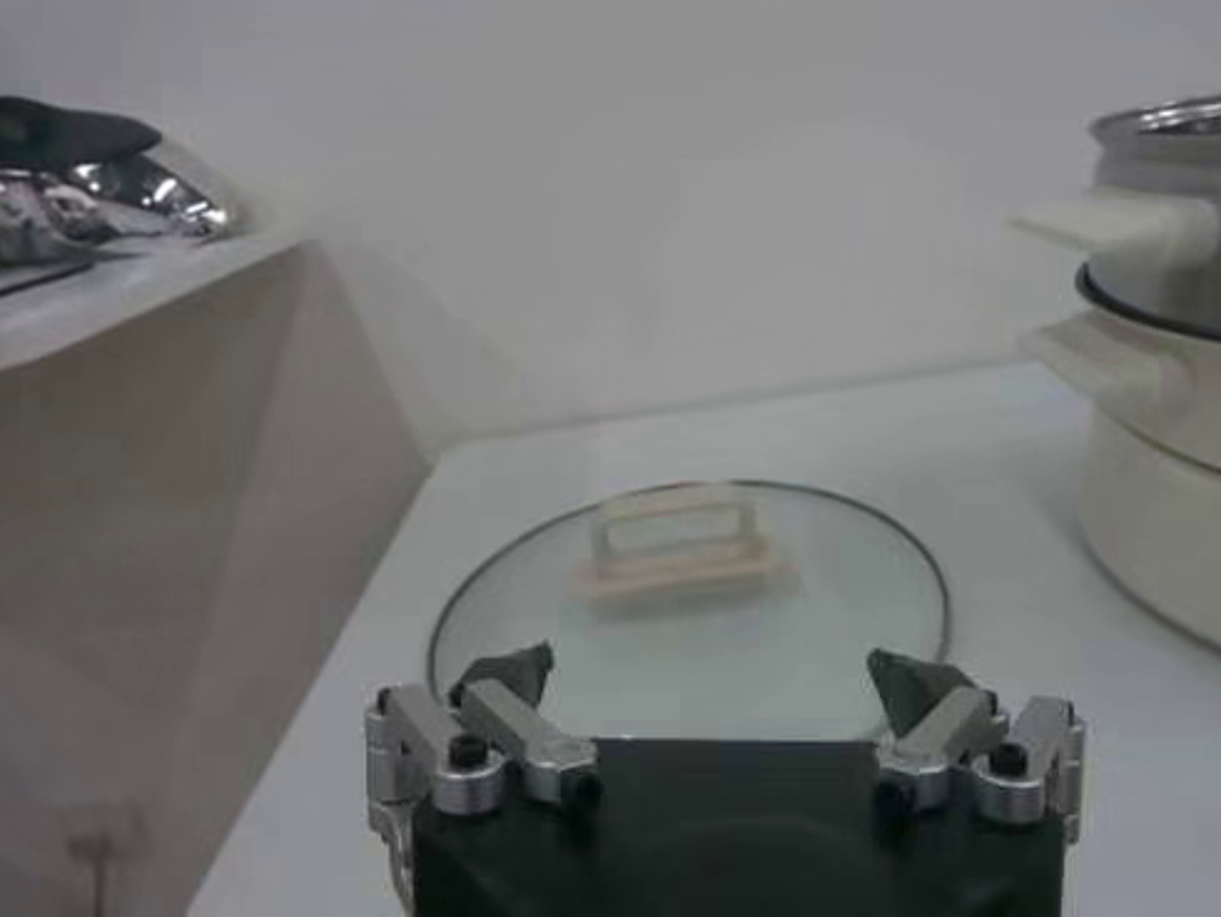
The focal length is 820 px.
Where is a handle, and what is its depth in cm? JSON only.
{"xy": [1159, 230], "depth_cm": 30.4}
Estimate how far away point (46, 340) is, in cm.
38.1
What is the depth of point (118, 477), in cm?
74.6
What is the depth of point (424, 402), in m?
0.73
